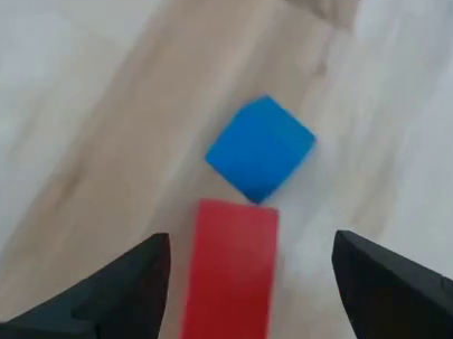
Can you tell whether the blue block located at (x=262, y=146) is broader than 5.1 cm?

no

